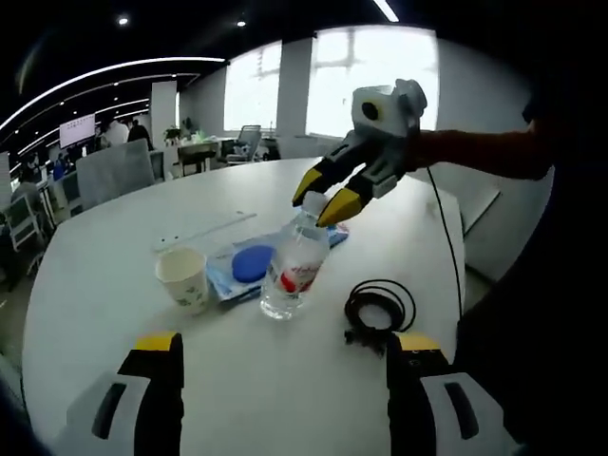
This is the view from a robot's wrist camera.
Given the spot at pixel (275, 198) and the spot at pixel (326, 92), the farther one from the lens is the spot at pixel (326, 92).
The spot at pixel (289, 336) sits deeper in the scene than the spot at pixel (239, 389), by 7.0 centimeters.
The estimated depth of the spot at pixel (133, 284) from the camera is 30.2 centimeters.
